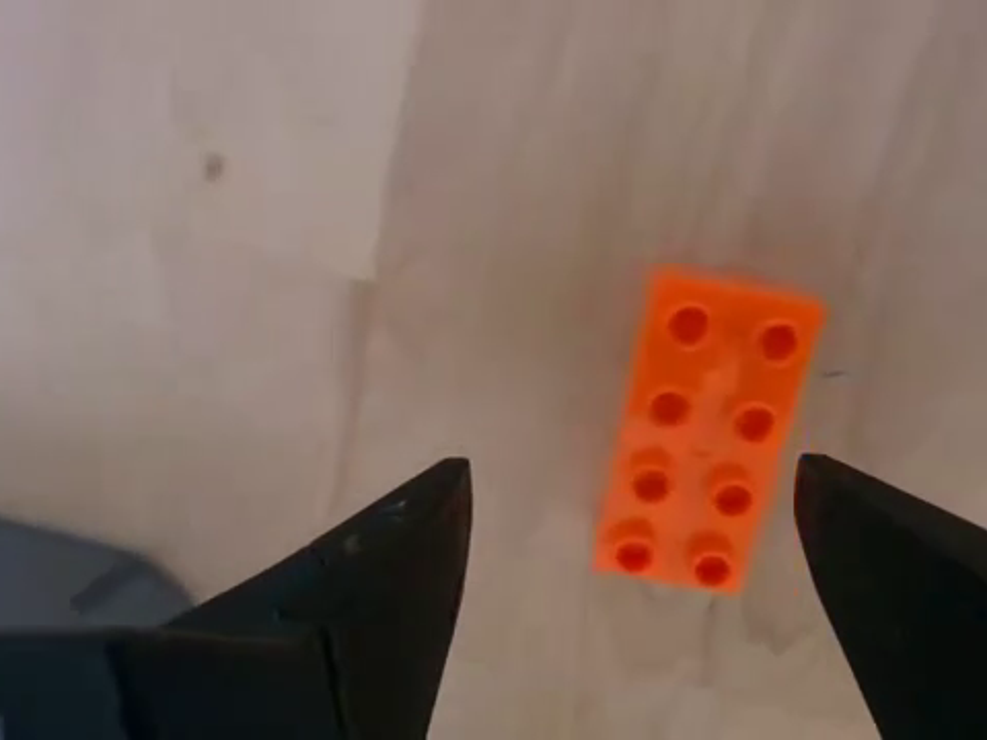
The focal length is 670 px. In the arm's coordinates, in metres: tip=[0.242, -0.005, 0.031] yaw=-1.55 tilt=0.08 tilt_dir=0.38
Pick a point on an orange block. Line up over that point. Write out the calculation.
Orange block: pixel (730, 331)
Going straight down, the gripper lands at: (625, 452)
Gap right in the picture ≈ 0.018 m
Gap up in the picture ≈ 0.024 m
Picture right, in the arm's axes = (cos(yaw), sin(yaw)) = (cos(-1.55), sin(-1.55)) = (0.021, -1.000)
Picture up, in the arm's axes = (-sin(yaw), cos(yaw)) = (1.000, 0.021)
Move = gap right × picture right + gap up × picture up = 0.018 × (0.021, -1.000) + 0.024 × (1.000, 0.021) = (0.024, -0.017) m
Goal = tip + move = (0.242, -0.005) + (0.024, -0.017) = (0.266, -0.022) m
Length of the move = √(0.024² + (-0.017)²) = 0.029 m
Already lined up (within 0.02 m)? 0.029 ≥ 0.02, so no
